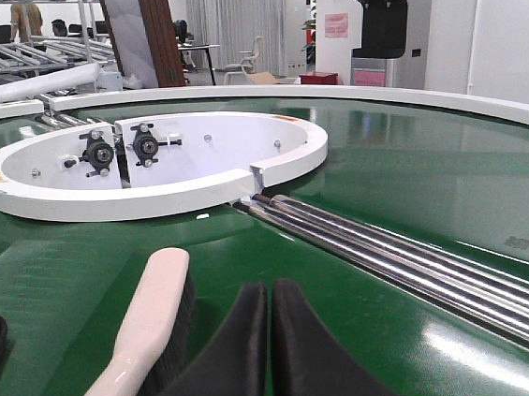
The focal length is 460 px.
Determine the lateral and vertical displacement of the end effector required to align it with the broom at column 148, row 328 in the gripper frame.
left by 65 millimetres / down by 93 millimetres
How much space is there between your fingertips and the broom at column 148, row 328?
roughly 166 millimetres
